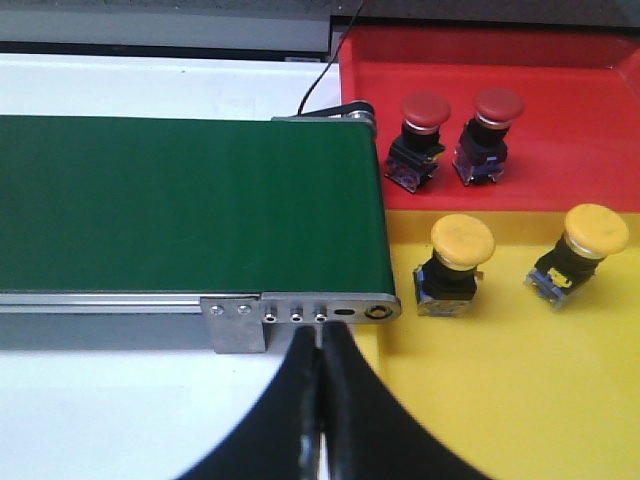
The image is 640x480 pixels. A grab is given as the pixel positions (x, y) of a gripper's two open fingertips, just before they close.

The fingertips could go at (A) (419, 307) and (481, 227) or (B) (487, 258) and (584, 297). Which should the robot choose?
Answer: A

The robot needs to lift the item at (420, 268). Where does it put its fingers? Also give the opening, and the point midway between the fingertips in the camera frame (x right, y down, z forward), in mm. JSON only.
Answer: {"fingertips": [[408, 247], [500, 282]], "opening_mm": 61, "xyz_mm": [84, 23, 317]}

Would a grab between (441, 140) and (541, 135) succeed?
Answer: No

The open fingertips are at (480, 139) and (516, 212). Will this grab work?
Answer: No

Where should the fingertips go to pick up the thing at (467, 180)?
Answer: [[452, 122], [526, 142]]

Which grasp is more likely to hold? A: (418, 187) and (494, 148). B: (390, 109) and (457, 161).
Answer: B

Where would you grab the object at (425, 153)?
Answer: [[382, 129], [457, 143]]

